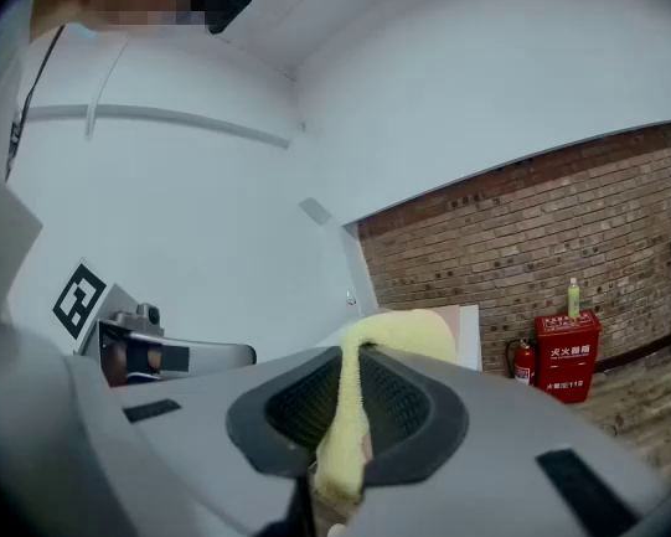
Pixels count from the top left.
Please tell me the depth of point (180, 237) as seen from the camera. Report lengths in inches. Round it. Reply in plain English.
The depth of point (180, 237) is 28 in.
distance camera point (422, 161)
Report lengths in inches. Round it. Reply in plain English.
Seen from the camera, point (422, 161) lies at a depth of 35 in.
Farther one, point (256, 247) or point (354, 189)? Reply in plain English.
Of point (256, 247) and point (354, 189), the one farther from the camera is point (354, 189).
